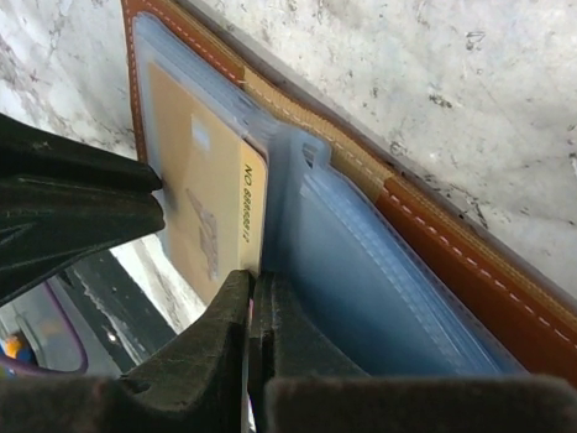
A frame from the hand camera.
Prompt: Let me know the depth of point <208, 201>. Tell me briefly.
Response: Roughly 6.0in from the viewpoint.

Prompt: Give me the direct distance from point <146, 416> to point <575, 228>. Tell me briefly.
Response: Close to 2.8in.

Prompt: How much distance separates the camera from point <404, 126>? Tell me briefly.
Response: Looks like 4.0in.

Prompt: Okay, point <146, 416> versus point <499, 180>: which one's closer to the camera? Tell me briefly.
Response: Should be point <146, 416>.

